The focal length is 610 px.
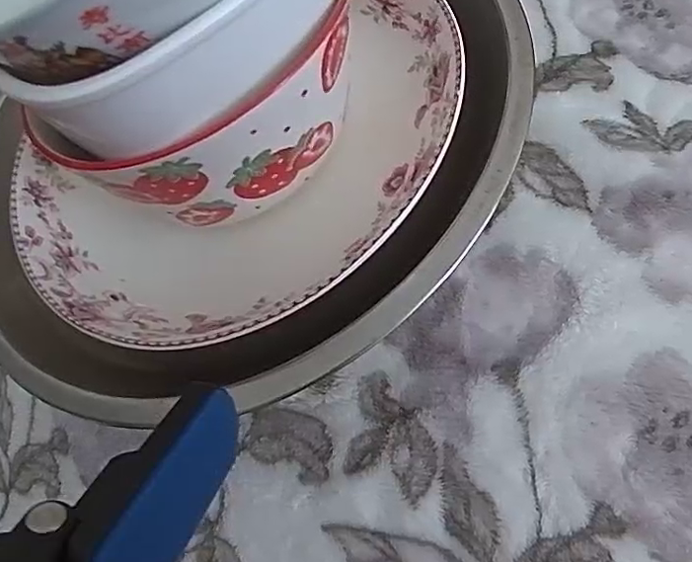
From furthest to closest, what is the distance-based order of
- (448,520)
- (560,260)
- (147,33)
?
(560,260) > (448,520) > (147,33)

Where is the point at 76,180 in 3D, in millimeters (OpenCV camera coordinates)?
(-112, -37, 230)

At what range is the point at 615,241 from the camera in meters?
0.20

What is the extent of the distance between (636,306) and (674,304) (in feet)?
0.04

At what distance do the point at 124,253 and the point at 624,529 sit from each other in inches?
7.56

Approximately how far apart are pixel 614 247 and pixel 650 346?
0.125ft

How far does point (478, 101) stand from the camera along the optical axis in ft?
0.57

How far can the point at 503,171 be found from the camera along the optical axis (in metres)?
0.16

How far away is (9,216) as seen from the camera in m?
0.21

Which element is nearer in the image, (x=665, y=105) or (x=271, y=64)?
(x=271, y=64)

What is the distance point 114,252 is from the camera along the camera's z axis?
21.5 cm

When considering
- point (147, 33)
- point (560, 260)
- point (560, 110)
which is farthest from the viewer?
point (560, 110)

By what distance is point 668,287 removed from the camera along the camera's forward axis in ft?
0.60

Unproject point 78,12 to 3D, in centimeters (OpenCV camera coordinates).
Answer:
(-5.3, -4.7, 9.9)

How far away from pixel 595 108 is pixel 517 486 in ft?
0.49

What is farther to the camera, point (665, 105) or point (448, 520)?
point (665, 105)

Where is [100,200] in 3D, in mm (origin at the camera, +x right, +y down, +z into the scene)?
(-100, -29, 229)

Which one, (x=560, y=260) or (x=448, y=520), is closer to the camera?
(x=448, y=520)

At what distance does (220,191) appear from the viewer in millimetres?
168

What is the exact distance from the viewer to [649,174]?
0.20 meters

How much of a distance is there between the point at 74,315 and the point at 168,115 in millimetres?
83

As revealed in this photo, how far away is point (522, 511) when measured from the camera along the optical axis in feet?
0.57

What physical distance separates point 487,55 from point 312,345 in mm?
105
